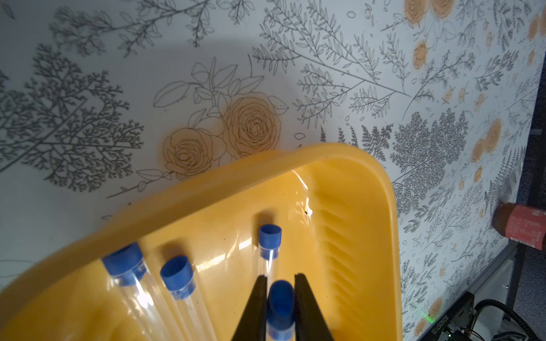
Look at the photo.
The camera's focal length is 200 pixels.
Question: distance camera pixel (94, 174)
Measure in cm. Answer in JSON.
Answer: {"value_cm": 10.1}

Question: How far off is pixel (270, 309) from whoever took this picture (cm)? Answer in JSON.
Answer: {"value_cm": 8.2}

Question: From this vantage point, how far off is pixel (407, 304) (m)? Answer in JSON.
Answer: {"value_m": 0.270}

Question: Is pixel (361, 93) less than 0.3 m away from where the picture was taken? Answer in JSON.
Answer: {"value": true}

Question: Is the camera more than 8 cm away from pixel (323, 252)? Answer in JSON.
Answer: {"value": true}

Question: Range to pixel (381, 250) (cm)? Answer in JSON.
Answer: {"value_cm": 11.5}

